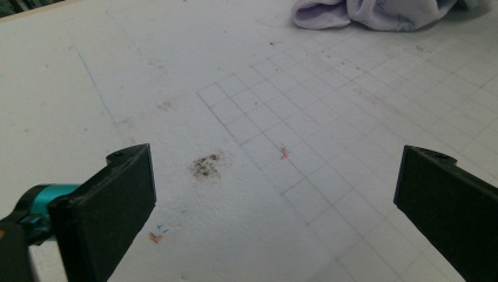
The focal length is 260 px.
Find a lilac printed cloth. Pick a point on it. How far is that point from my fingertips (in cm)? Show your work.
Where the fingertips would meet: at (270, 157), depth ≈ 11.4 cm
Lilac printed cloth: at (387, 14), depth ≈ 26.9 cm
Ahead = object depth − fingertip depth = 26.9 − 11.4 = 15.5 cm
Right of the fingertips ≈ 13.7 cm
Down from the fingertips ≈ -14.2 cm
Distance = √(ahead² + right² + down²) = √(15.5² + 13.7² + (-14.2)²) = 25.1 cm
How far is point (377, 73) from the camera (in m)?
0.232
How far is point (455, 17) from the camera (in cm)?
28.5
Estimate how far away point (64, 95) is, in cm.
22.9
